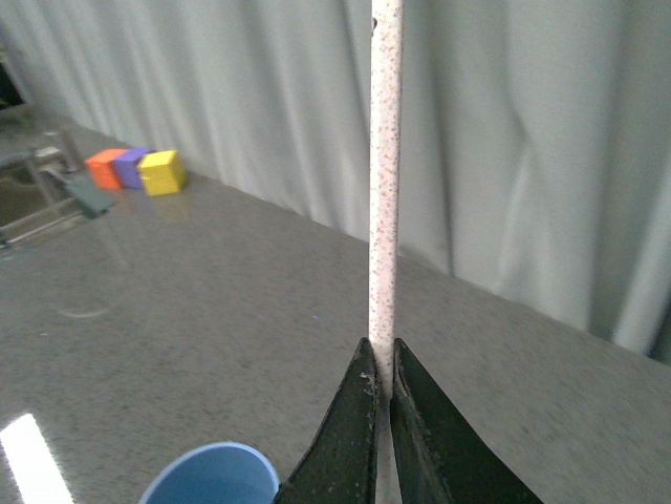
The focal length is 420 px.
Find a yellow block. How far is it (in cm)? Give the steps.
Pixel: (161, 170)
Endpoints: (140, 178), (183, 167)
Size in the image = √((183 − 140)² + (178 − 167)²) = 44 px
True size ≈ 8.2 cm
Depth = focal length × true size ÷ size in the image = 420 × 8.2 ÷ 44 = 78.3 cm
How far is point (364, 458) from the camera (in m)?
0.063
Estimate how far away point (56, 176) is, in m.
0.965
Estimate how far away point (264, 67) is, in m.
0.558
